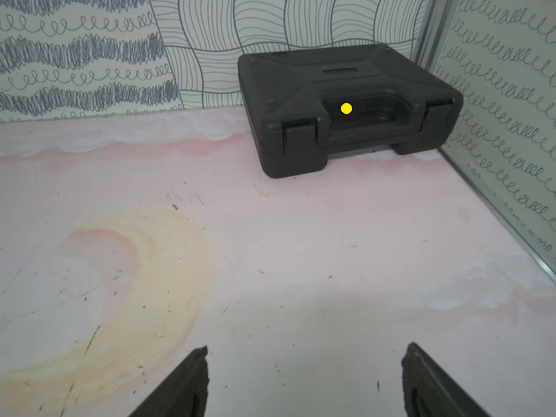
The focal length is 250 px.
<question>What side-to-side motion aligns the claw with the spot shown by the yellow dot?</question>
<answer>That's 48 mm to the right.</answer>
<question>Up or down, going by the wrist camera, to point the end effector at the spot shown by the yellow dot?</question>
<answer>Up, in the image.</answer>
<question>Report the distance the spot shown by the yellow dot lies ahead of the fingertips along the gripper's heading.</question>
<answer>Approx. 250 mm.</answer>
